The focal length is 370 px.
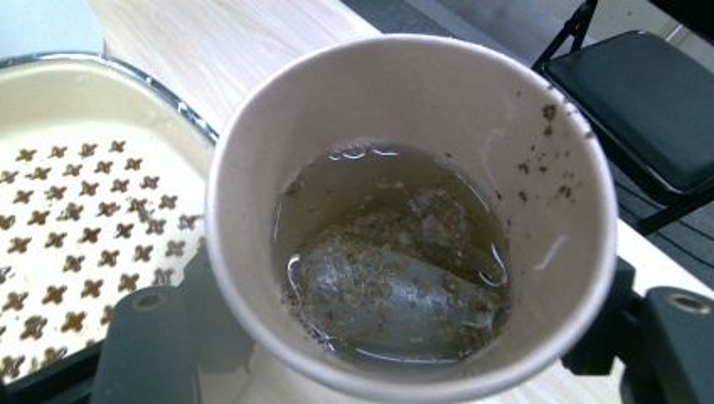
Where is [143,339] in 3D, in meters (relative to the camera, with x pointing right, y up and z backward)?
(-0.033, -0.022, -0.057)

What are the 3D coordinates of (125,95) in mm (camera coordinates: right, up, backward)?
(-95, 44, -149)

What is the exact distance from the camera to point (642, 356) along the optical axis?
64 mm

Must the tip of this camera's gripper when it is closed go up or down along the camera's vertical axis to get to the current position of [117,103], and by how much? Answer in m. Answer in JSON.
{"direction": "up", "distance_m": 0.048}

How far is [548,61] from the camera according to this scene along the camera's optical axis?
81.9 centimetres

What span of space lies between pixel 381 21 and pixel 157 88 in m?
1.52

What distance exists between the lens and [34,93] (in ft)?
0.48

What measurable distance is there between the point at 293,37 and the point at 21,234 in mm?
305

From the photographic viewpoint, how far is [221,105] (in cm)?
31.3

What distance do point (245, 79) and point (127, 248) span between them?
23.6 cm

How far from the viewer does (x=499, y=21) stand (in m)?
1.58

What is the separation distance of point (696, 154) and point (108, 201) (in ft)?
3.05

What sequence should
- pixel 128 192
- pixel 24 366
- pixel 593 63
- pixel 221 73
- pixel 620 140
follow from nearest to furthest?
pixel 24 366 < pixel 128 192 < pixel 221 73 < pixel 620 140 < pixel 593 63

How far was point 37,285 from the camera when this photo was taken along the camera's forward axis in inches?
4.86

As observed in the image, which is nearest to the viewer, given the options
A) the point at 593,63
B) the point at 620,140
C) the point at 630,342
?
the point at 630,342

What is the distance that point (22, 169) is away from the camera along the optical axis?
145 mm

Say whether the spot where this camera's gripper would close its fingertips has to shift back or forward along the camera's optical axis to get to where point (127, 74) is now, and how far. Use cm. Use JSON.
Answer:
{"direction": "forward", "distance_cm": 3.3}

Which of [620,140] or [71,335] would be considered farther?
[620,140]

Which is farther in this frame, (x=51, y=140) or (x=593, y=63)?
(x=593, y=63)

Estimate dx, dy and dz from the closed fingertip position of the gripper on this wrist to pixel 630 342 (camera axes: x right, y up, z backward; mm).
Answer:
(42, -20, 45)

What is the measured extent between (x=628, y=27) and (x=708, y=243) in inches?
27.80

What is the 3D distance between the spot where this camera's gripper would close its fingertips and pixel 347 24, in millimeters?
344

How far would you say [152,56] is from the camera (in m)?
0.33

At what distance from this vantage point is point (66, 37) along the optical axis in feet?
0.89

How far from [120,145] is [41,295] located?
0.07 meters

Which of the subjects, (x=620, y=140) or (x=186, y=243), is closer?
(x=186, y=243)

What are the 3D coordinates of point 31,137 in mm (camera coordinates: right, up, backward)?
(-135, 27, -151)
